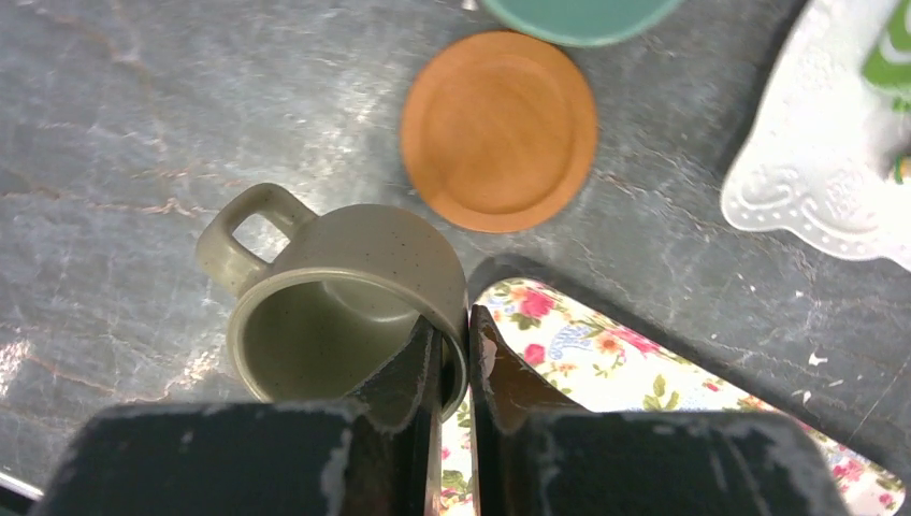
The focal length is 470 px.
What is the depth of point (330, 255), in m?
0.12
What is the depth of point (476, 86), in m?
0.20
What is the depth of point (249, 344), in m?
0.13
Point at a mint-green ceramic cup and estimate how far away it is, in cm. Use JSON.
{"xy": [611, 27], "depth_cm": 14.7}
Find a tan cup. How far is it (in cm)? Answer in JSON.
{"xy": [365, 271], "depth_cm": 11.4}
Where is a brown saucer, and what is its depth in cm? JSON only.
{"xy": [501, 113], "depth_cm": 20.8}
